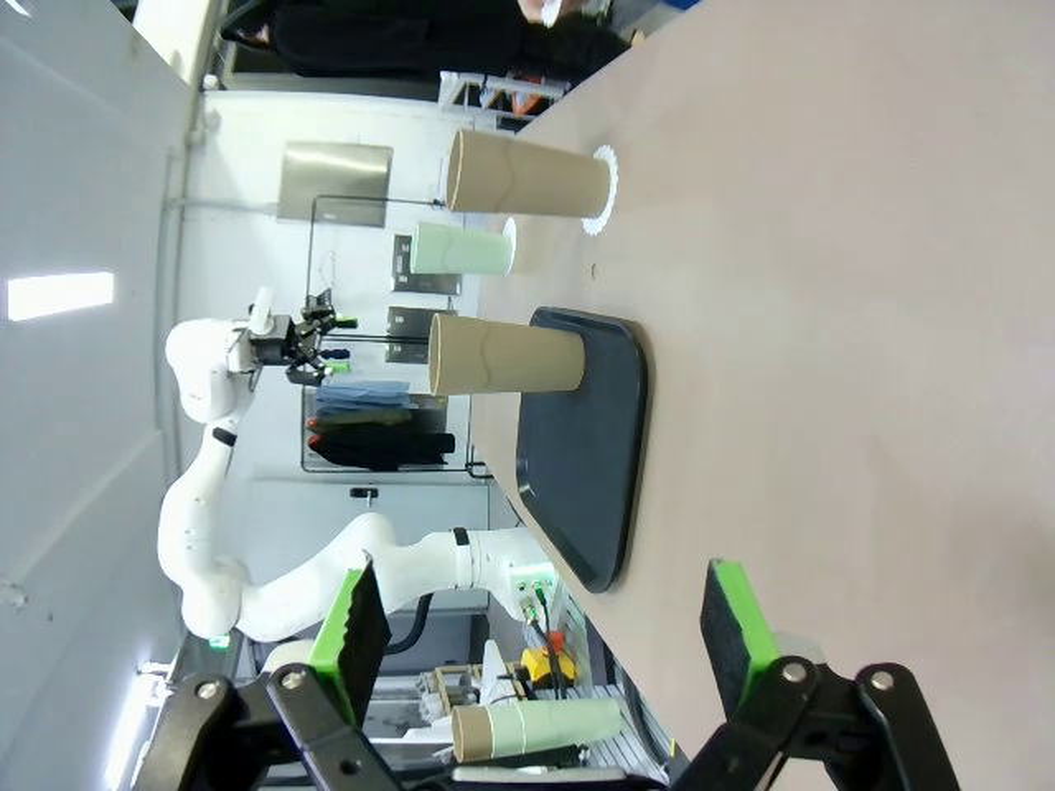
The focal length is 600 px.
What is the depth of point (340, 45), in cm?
186.4
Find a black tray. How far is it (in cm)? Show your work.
Pixel: (581, 437)
Edge pixels: (565, 560), (594, 315)
Apparent span = sqrt((594 - 565)**2 + (560 - 315)**2) = 247 px
Real span ~ 26.3 cm
Depth = focal length * real span / apparent span = 600 * 26.3 / 247 = 63.9 cm
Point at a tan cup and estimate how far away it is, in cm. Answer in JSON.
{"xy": [497, 173], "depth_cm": 53.3}
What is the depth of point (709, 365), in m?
0.411
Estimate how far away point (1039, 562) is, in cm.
16.8
